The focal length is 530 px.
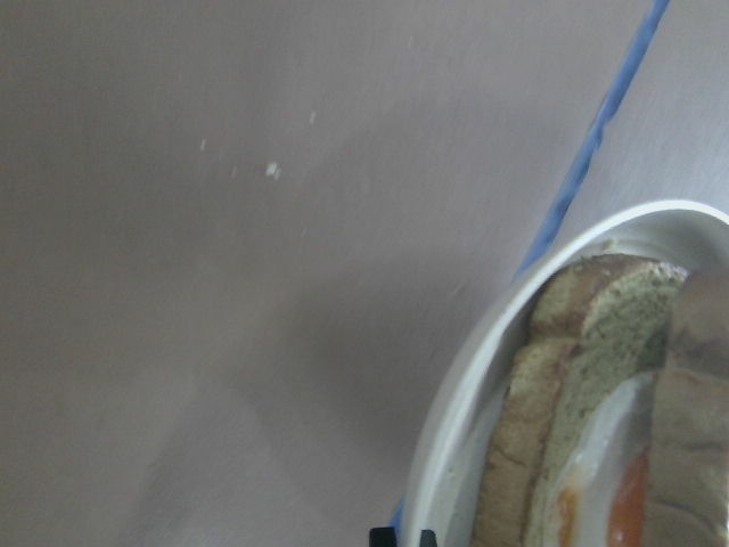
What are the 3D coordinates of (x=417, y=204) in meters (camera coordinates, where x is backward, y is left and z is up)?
(-0.204, -0.020, 0.028)

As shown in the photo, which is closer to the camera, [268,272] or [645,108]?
[268,272]

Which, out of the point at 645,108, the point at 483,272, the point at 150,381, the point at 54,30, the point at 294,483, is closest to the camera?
the point at 54,30

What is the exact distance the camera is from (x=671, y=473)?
169 millimetres

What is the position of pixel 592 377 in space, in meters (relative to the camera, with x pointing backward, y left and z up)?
(-0.161, -0.069, -0.031)

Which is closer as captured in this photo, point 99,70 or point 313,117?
point 99,70

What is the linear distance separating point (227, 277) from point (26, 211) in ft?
0.202

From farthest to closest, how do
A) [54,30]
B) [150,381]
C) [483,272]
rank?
1. [483,272]
2. [150,381]
3. [54,30]

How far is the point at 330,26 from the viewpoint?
18.3 centimetres

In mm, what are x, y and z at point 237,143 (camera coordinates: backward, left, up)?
(-176, 42, 44)

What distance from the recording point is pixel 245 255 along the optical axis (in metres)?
0.182

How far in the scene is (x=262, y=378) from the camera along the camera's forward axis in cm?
18.9

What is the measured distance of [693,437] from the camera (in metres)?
0.165

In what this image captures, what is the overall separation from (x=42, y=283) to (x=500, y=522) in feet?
0.506

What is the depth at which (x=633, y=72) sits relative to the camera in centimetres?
23.6

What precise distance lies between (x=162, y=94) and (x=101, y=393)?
0.097 meters

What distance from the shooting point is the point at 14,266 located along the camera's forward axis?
0.157 metres

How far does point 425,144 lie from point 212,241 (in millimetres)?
87

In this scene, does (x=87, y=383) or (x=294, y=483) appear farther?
(x=294, y=483)

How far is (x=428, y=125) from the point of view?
0.662 feet

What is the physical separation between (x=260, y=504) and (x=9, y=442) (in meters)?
0.084

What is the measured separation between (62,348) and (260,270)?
0.216 feet

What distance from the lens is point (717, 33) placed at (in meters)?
0.252
